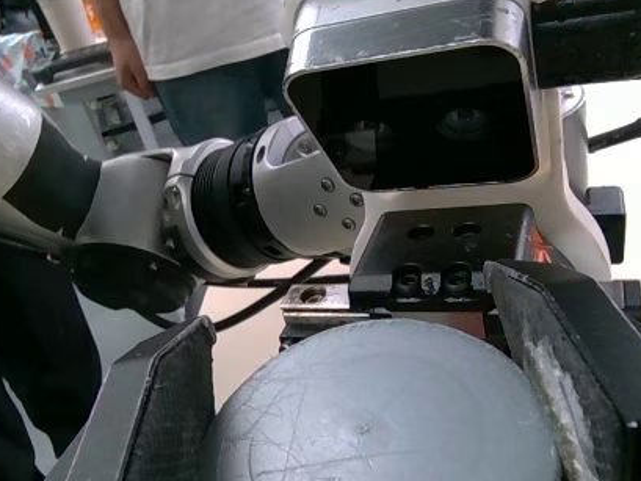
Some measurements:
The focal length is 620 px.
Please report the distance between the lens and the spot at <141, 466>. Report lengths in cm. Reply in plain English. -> Somewhere near 6.8 cm.
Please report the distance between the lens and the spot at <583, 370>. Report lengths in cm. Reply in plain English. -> Somewhere near 6.9 cm.
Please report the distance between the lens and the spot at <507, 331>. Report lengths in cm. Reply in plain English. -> Somewhere near 9.9 cm.
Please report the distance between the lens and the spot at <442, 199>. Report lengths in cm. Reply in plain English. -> Somewhere near 13.7 cm.
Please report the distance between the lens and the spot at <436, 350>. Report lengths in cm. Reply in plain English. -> Somewhere near 8.8 cm.
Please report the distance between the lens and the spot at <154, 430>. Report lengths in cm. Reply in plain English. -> Somewhere near 7.4 cm.
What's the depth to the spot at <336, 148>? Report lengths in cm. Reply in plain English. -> 12.6 cm or so.
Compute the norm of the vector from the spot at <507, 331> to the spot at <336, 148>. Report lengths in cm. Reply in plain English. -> I get 5.0 cm.
